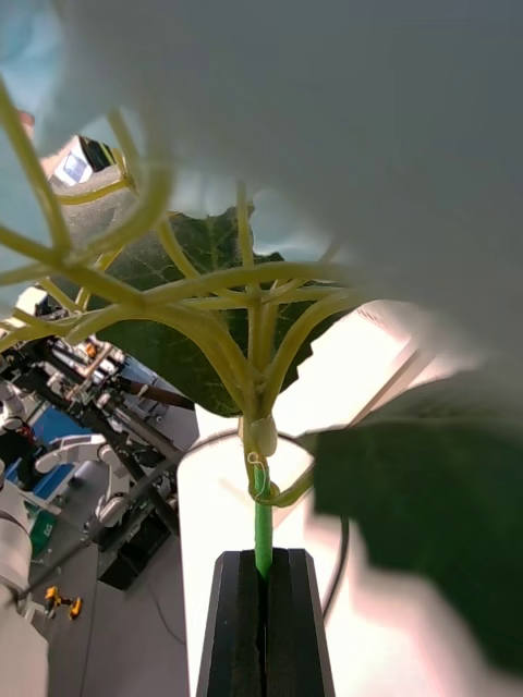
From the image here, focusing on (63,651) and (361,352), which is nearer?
(361,352)

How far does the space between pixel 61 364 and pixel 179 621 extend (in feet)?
4.78

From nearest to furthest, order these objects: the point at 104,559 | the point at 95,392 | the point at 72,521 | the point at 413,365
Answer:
the point at 413,365 < the point at 95,392 < the point at 104,559 < the point at 72,521

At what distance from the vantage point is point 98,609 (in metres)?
2.65

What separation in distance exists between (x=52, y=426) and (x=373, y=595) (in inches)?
167.46

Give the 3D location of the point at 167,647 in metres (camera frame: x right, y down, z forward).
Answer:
(-0.404, 1.355, 1.928)

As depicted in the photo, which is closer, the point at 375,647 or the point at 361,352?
the point at 375,647

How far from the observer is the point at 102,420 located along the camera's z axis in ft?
4.05

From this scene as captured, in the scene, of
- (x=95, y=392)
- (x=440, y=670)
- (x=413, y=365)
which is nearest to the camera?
(x=440, y=670)

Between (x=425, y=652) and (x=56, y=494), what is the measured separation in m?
5.63

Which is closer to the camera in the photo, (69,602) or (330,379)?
(330,379)

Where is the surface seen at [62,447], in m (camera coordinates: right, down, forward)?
(-1.127, 0.567, 2.484)

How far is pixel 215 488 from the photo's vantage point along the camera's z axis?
0.84 meters

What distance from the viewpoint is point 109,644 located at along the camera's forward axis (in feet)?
7.61

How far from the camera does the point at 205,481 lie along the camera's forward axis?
0.89 m

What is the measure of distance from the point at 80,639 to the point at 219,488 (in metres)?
2.52

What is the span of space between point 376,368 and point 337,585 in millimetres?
314

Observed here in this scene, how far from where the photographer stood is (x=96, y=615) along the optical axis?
2.63m

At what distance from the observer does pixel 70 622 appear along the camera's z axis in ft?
9.32

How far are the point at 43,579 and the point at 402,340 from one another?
4.35 metres

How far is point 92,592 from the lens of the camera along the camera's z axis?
2.87 meters

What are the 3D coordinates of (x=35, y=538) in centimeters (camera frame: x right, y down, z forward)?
(-245.4, 210.1, 471.9)

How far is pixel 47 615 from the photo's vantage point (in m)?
3.16
